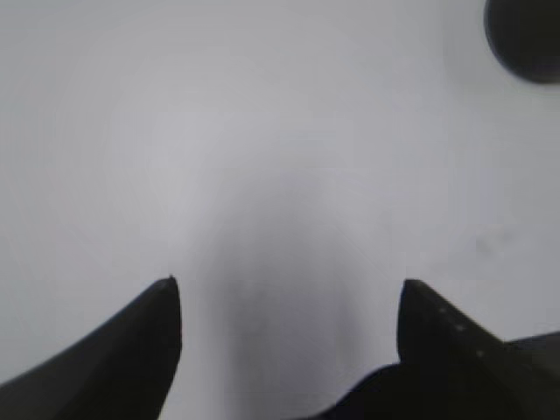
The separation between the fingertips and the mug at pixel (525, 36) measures 27.8 cm.
